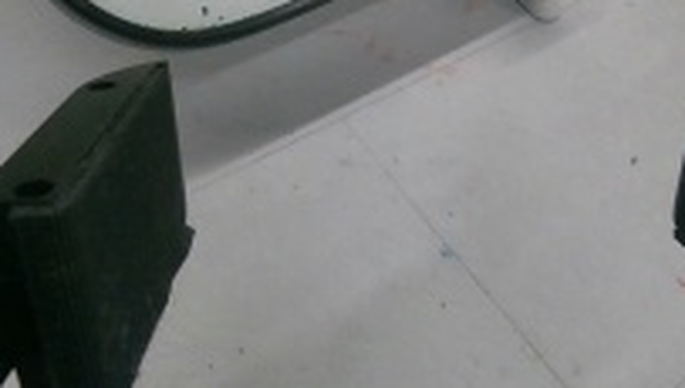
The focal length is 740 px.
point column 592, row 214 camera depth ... 0.167 m.
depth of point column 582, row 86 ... 0.189 m.
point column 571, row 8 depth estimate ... 0.206 m.
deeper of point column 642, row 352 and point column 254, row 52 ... Point column 254, row 52.
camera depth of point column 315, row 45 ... 0.193 m.
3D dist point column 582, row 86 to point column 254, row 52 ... 0.086 m.
